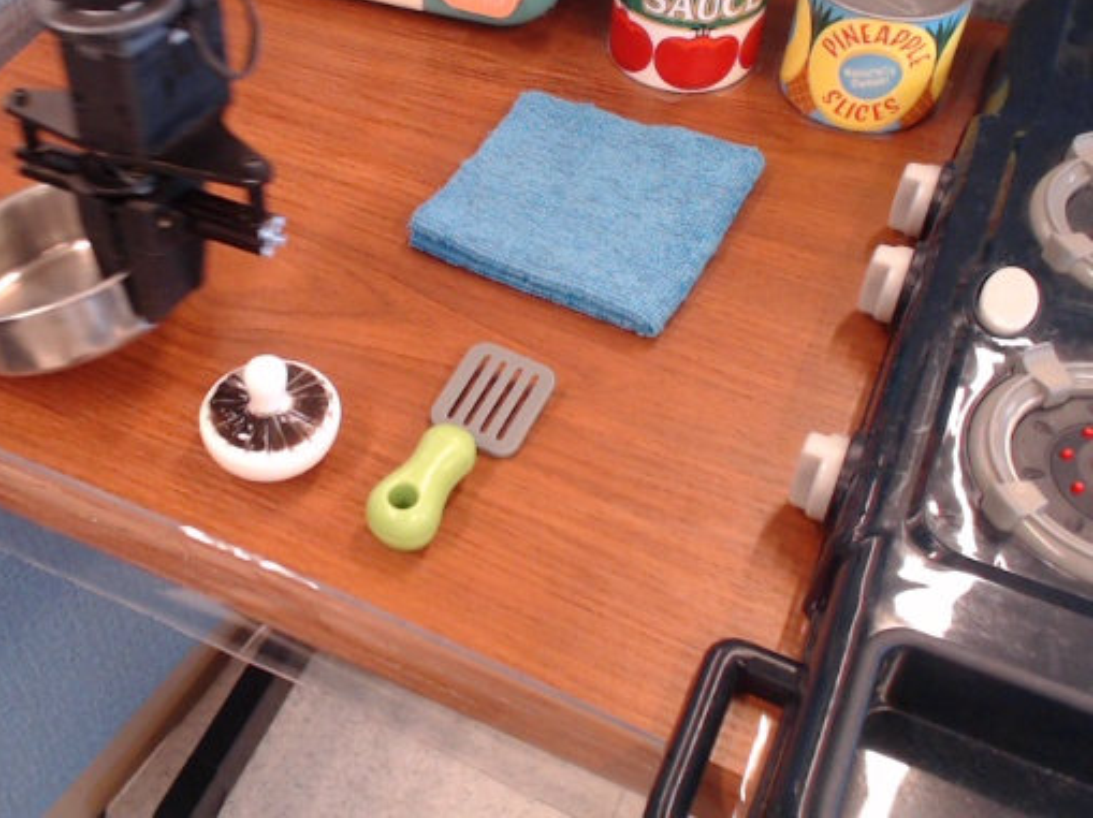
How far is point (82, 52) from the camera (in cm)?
37.9
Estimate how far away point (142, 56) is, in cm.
37.7
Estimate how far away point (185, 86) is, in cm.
39.8
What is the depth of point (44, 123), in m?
0.410
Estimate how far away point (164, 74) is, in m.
0.387
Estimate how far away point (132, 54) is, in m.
0.372
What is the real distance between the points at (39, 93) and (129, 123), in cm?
5.6
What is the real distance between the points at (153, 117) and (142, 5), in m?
0.036
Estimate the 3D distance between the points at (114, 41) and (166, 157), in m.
0.038
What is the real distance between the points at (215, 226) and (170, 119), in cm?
3.5
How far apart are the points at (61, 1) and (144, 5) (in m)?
0.024
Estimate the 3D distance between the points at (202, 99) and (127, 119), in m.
0.031
